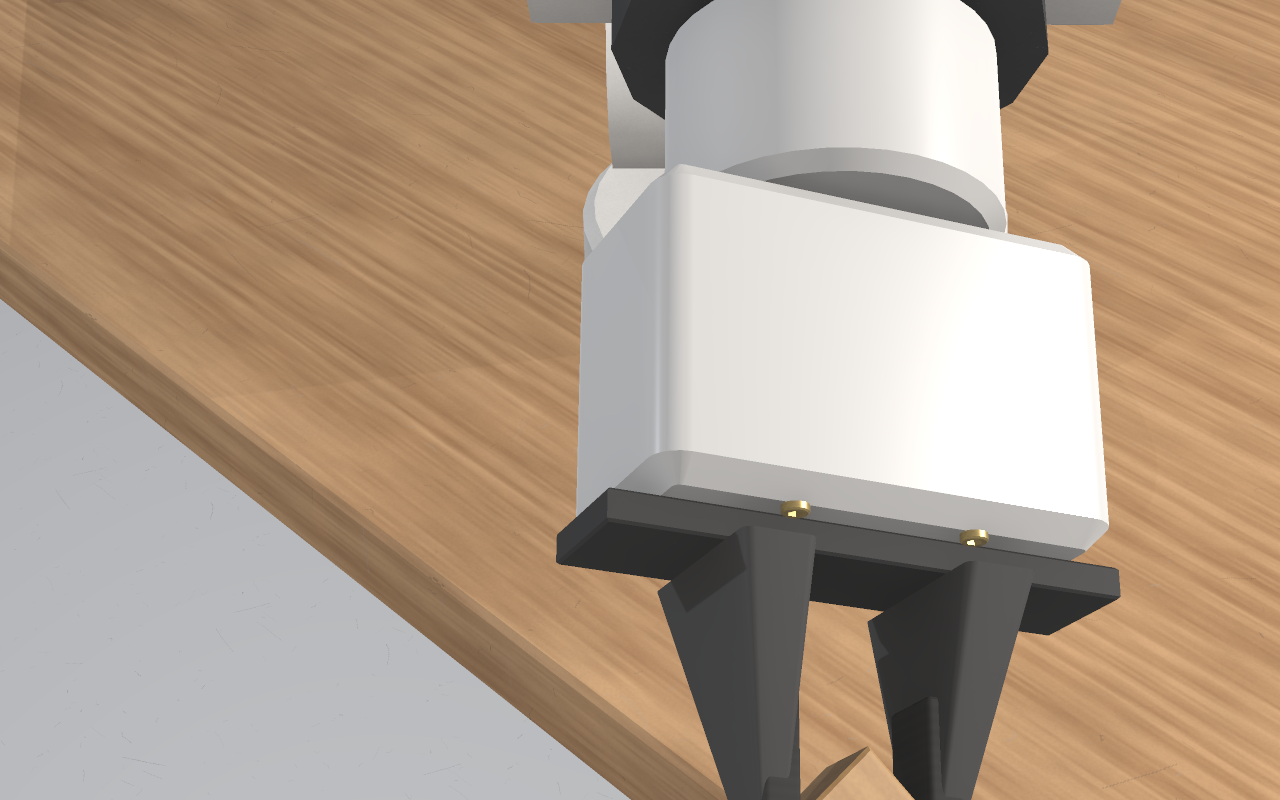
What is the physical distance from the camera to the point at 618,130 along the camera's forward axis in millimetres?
702

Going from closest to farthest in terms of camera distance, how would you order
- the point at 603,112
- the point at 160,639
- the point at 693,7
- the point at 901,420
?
the point at 901,420, the point at 693,7, the point at 603,112, the point at 160,639

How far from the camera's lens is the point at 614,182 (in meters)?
0.785

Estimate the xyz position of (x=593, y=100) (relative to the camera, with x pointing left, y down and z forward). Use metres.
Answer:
(0.018, -0.119, 0.908)

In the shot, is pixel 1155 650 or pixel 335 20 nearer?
pixel 1155 650

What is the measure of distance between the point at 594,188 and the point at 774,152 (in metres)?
0.389

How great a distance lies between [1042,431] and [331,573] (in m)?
1.524

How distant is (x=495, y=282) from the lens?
799 millimetres

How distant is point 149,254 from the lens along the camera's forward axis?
32.21 inches

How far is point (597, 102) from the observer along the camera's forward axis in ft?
2.973

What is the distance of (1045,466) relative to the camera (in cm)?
39.7

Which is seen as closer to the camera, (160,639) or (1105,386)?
(1105,386)

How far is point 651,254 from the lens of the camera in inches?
15.29

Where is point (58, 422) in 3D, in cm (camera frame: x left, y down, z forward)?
(52.4, 2.0, 206.2)

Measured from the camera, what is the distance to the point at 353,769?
5.569ft

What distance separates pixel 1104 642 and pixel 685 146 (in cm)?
28.0

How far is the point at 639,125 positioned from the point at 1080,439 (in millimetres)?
321

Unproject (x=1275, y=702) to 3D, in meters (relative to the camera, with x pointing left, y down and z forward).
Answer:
(-0.172, 0.082, 0.621)

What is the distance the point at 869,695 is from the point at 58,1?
1.777 feet

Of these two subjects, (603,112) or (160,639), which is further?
(160,639)

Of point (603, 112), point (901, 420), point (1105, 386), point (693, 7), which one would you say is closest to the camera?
point (901, 420)

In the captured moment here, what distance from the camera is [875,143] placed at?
1.305ft

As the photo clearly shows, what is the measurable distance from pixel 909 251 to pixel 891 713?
0.082 metres
